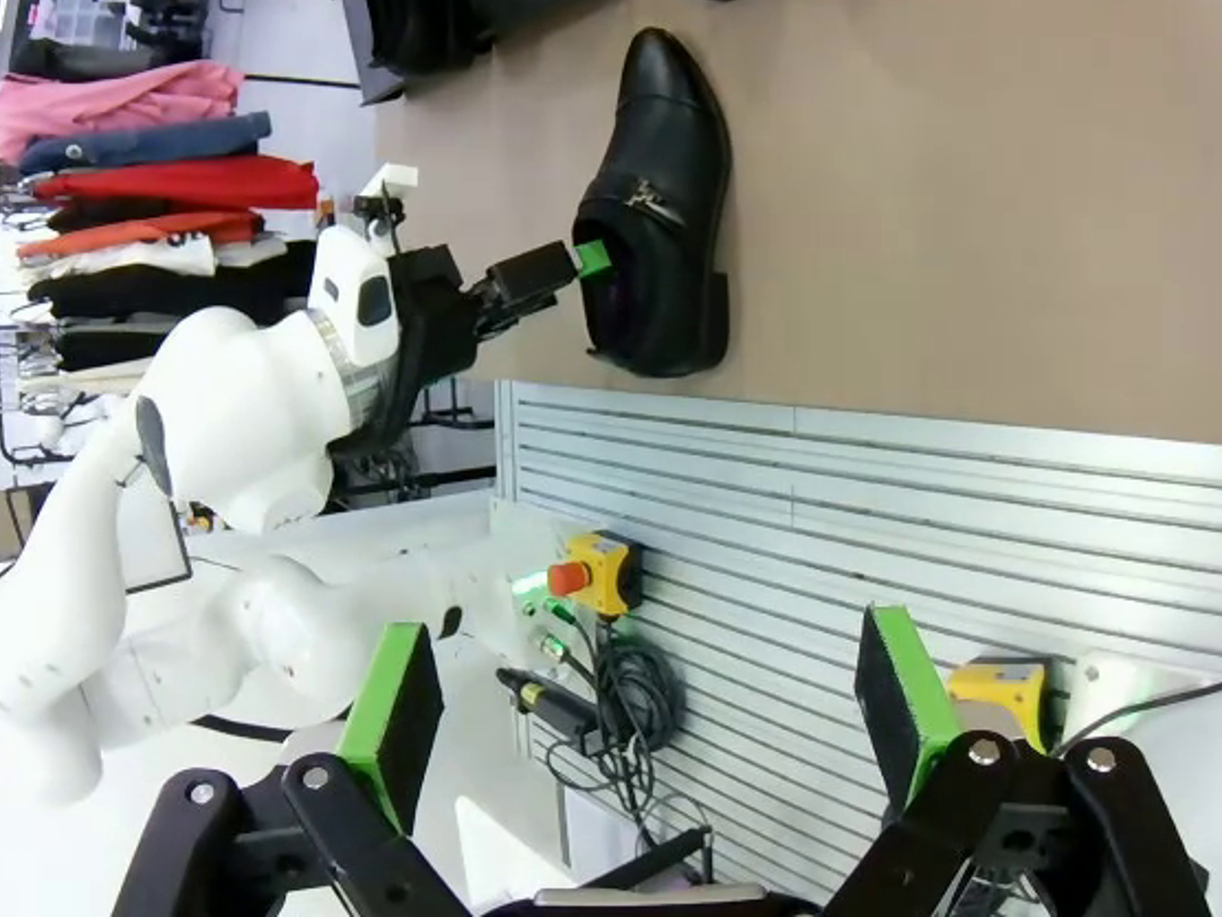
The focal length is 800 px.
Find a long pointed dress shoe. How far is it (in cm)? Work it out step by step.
Pixel: (653, 212)
Opposite edges: (581, 201), (724, 203)
Size in pixels = √((724 − 581)² + (203 − 201)²) = 143 px
Real size ≈ 10.3 cm
Distance from the camera = focal length × real size / size in pixels = 800 × 10.3 / 143 = 57.6 cm
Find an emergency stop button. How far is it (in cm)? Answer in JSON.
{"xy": [576, 579], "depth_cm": 87.8}
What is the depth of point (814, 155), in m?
0.521
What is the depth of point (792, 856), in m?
0.768
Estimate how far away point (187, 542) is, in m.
1.058
